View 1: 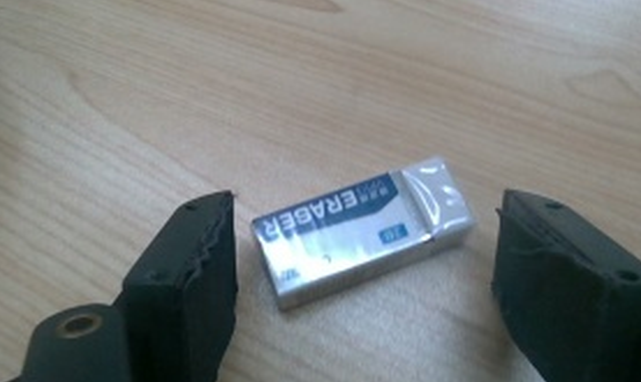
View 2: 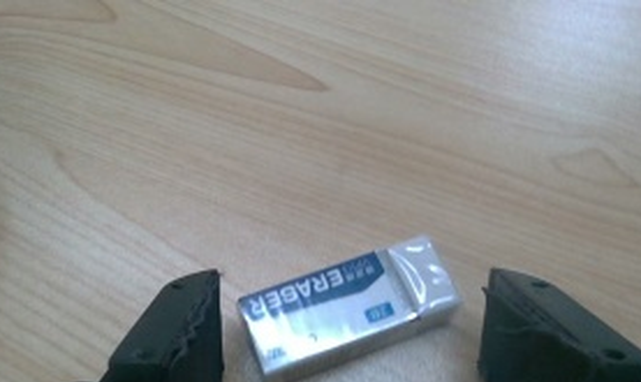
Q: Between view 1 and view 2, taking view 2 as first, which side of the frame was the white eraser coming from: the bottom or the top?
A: the bottom
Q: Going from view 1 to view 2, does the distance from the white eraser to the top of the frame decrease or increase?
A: increase
